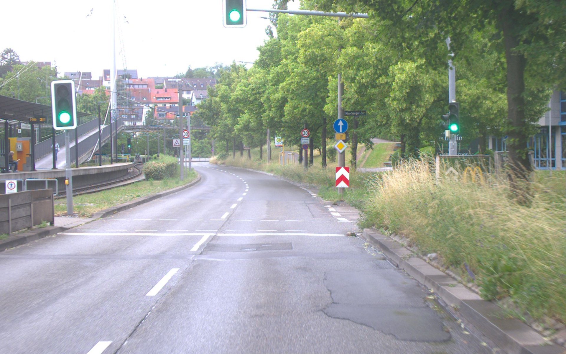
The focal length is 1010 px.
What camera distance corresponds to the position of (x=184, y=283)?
1340 cm

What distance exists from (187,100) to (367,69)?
26.2 metres

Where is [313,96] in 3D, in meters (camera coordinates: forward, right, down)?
(59.21, 1.91, -4.51)

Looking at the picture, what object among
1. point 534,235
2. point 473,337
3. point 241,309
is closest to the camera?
point 534,235

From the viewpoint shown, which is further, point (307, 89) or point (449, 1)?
point (307, 89)

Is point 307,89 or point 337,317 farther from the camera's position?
point 307,89

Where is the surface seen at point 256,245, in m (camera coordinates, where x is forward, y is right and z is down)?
(20.02, -0.48, 1.41)

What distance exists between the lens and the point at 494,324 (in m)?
9.02

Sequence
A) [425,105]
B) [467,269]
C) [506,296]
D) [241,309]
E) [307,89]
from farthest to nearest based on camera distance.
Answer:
[307,89]
[425,105]
[467,269]
[241,309]
[506,296]

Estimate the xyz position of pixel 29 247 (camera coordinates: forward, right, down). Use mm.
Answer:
(18687, -4647, 1368)

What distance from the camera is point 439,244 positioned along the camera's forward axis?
1429 cm

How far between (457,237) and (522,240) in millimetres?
2259

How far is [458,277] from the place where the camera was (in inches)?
490

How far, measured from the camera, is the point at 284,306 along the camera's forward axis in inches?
445

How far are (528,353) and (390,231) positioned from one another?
501 inches

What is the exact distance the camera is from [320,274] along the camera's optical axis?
14.4m

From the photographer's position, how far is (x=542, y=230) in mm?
8785

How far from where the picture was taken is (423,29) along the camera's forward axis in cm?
1714

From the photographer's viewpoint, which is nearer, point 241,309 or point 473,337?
point 473,337

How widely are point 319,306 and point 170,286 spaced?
8.43ft

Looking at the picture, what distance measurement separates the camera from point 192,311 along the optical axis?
1076 cm

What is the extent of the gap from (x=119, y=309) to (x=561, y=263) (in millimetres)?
4870

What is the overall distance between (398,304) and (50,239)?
10893mm
